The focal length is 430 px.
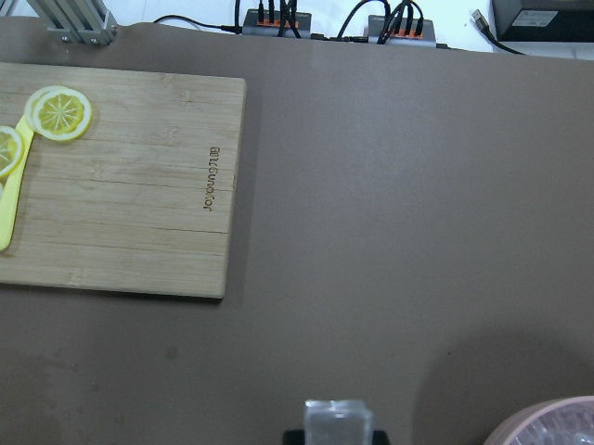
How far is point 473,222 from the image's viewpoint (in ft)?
1.491

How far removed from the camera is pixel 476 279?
44.0cm

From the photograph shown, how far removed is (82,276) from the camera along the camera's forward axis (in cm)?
41.9

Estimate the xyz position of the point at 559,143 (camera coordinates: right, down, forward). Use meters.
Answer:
(0.291, -0.087, 0.479)

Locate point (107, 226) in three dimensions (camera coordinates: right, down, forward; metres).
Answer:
(-0.192, 0.006, 0.431)

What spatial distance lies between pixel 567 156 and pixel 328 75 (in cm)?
28.2

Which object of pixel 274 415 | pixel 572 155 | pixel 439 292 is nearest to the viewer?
pixel 274 415

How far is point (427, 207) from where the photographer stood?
45.8 cm

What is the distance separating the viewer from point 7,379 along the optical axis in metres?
0.408

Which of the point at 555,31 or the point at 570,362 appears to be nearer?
the point at 570,362

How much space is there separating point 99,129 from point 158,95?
2.82 inches

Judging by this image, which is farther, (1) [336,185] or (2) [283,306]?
(1) [336,185]

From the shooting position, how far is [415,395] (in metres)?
0.411

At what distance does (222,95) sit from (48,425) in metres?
0.367

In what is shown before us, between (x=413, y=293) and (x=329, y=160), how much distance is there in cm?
16.5

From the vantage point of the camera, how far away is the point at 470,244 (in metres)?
0.449

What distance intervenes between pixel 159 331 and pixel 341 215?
0.217m

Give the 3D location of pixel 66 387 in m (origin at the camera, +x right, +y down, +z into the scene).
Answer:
(-0.221, 0.158, 0.407)

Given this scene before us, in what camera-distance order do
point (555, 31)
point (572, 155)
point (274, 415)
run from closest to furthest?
1. point (274, 415)
2. point (572, 155)
3. point (555, 31)

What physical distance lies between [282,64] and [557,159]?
12.83 inches

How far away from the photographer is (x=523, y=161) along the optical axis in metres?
0.472

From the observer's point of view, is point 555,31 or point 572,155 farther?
point 555,31

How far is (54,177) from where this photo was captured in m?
0.442
